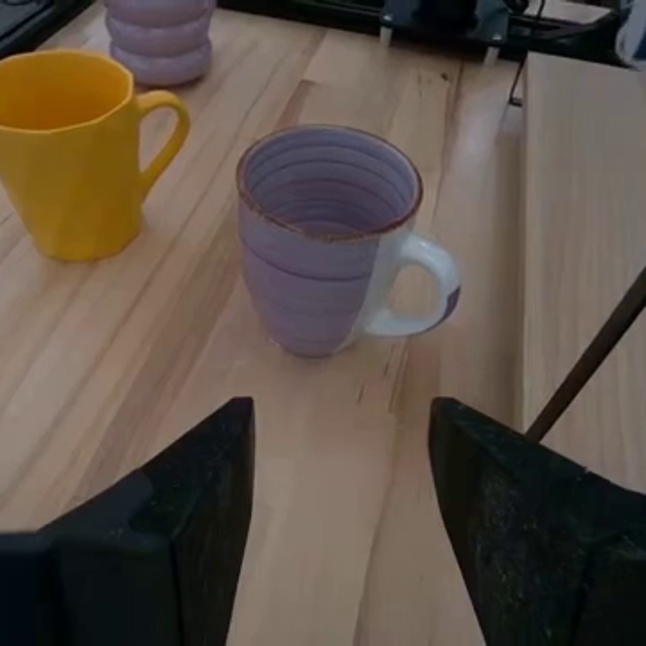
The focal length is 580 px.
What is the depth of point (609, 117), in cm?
44.7
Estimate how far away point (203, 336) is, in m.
0.33
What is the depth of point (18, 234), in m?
0.38
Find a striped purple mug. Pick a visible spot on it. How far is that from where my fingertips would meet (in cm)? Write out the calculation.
Where the fingertips would meet: pixel (352, 431), depth: about 11.0 cm
Striped purple mug: pixel (329, 235), depth: about 24.6 cm
Ahead = object depth - fingertip depth = 24.6 - 11.0 = 13.6 cm
Right of the fingertips: about 0.3 cm
Down from the fingertips: about -5.9 cm
Straight-line distance = sqrt(ahead^2 + right^2 + down^2) = sqrt(13.6^2 + 0.3^2 + (-5.9)^2) = 14.8 cm
